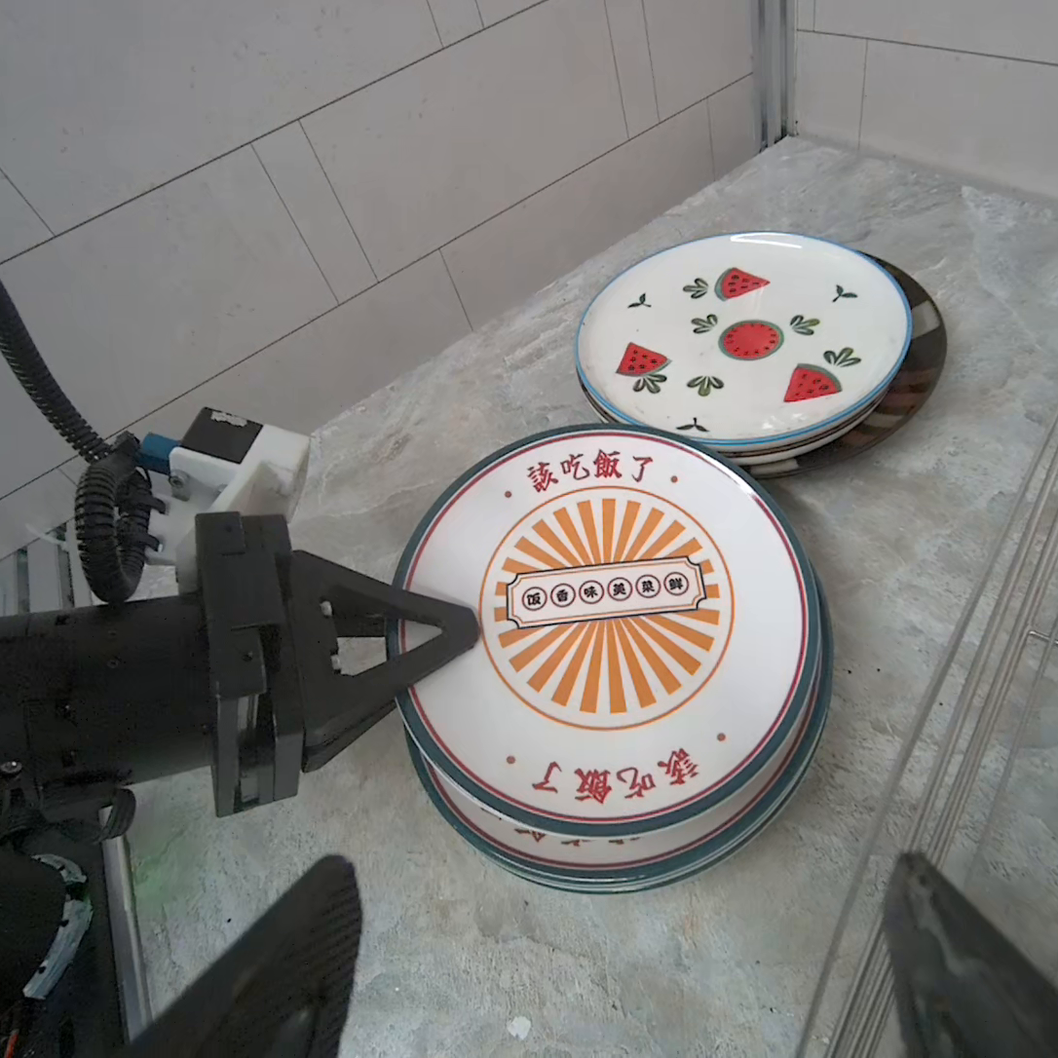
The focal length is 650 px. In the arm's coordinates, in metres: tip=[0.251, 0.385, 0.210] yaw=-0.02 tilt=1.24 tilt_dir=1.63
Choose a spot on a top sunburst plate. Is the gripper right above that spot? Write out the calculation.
Top sunburst plate: at (616, 617)
Where the gripper would land: below the image
Gap right in the image: about -0.022 m
Gap up in the image: about 0.146 m
Image right, in the arm's axes = (cos(yaw), sin(yaw)) = (cos(-0.02), sin(-0.02)) = (1.000, -0.020)
Image up, in the arm's axes = (-sin(yaw), cos(yaw)) = (0.020, 1.000)
Move = gap right * image right + gap up * image up = -0.022 * (1.000, -0.020) + 0.146 * (0.020, 1.000) = (-0.019, 0.146) m
Goal = tip + move = (0.251, 0.385) + (-0.019, 0.146) = (0.232, 0.531) m
Distance to move = sqrt((-0.019)^2 + 0.146^2) = 0.147 m
Lined up (within 0.02 m)? 0.147 >= 0.02, so no
